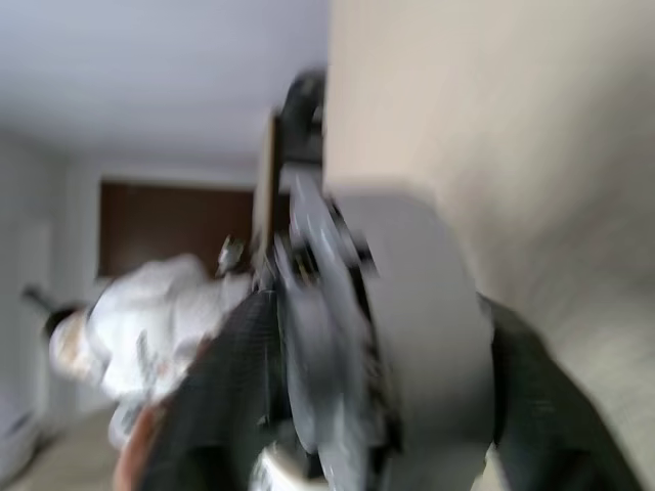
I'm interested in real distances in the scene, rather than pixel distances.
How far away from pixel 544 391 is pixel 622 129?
13.0 centimetres

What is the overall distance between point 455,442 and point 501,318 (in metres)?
0.03

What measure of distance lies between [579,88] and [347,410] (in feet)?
0.56

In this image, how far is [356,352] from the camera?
0.07 meters

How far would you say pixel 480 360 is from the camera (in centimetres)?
7.7

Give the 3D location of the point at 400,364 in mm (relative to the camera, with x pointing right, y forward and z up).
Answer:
(14, 73, -22)

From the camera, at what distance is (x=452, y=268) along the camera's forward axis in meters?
0.08

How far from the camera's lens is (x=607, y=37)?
0.520 feet

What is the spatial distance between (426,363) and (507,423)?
18 mm

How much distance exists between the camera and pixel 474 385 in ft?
0.25

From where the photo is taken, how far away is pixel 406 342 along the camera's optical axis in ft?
0.24

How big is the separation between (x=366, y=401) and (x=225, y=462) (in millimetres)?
26

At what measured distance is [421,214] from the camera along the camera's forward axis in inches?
3.53

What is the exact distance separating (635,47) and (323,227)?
0.15 meters

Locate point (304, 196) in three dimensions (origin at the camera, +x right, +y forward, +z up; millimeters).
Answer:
(-5, 102, 12)

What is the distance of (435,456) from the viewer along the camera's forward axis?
0.249 feet

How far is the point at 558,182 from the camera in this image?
17.7 cm

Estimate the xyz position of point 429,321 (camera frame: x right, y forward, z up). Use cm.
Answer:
(2.0, 7.6, -1.4)

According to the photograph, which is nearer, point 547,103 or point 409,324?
point 409,324

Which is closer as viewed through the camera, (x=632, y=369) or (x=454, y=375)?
(x=454, y=375)
